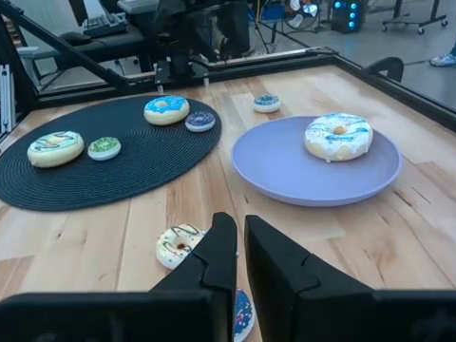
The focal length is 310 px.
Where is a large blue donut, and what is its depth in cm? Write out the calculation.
Pixel: (176, 101)
Endpoints: (144, 108), (185, 101)
Span in the image = √((185 − 144)² + (108 − 101)²) = 42 px
Real span ≈ 7.5 cm
Distance from the camera = focal length × real span / span in the image = 310 × 7.5 / 42 = 55.4 cm
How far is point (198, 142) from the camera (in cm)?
47.7
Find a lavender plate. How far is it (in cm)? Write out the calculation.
Pixel: (307, 181)
Endpoints: (234, 146), (394, 178)
Span in the image = √((394 − 234)² + (178 − 146)²) = 163 px
Real span ≈ 18.5 cm
Distance from the camera = focal length × real span / span in the image = 310 × 18.5 / 163 = 35.2 cm
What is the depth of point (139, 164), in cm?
44.1
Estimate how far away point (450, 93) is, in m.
2.281
